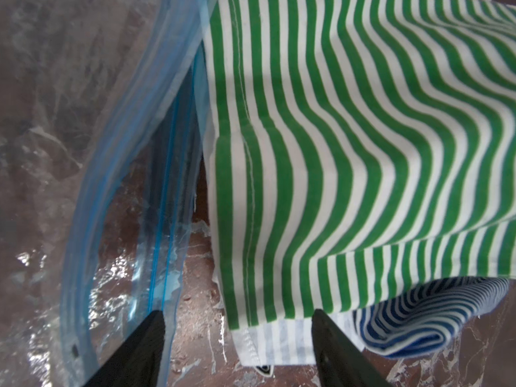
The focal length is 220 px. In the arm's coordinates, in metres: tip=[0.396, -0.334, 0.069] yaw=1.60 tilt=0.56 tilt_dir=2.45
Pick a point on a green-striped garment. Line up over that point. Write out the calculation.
Green-striped garment: pixel (381, 157)
Spot straight below the gripper: (225, 304)
Error right in the image: about 0.053 m
Error up in the image: about 0.065 m
Image right, in the arm's axes = (cos(yaw), sin(yaw)) = (cos(1.60), sin(1.60)) = (-0.029, 1.000)
Image up, in the arm's axes = (-sin(yaw), cos(yaw)) = (-1.000, -0.029)
Move = error right * image right + error up * image up = 0.053 * (-0.029, 1.000) + 0.065 * (-1.000, -0.029) = (-0.067, 0.051) m
New position = tip + move = (0.396, -0.334) + (-0.067, 0.051) = (0.329, -0.283) m
Distance to move = sqrt((-0.067)^2 + 0.051^2) = 0.084 m
Lined up already (within 0.02 m)? 0.084 >= 0.02, so no
